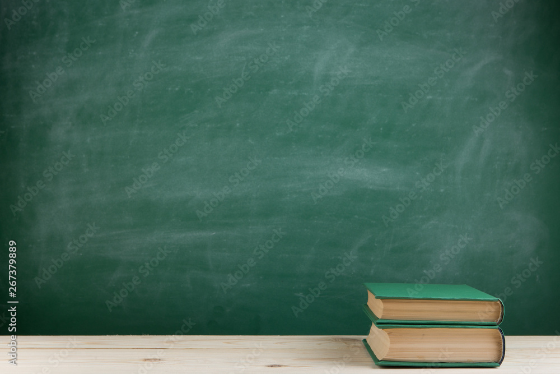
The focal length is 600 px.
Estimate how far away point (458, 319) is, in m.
0.613
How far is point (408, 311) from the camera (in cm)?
61.3
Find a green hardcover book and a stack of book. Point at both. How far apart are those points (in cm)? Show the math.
Green hardcover book: at (434, 344), depth ≈ 61.2 cm
Stack of book: at (434, 326), depth ≈ 61.0 cm
Gap in the image plane ≈ 1.9 cm
Depth gap = 61.2 - 61.0 = 0.2 cm
Straight-line distance = √(gap in the image plane² + depth gap²) = √(1.9² + 0.2²) = 1.9 cm
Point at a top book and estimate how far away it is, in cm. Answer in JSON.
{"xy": [433, 304], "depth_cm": 61.5}
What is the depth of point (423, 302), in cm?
61.4
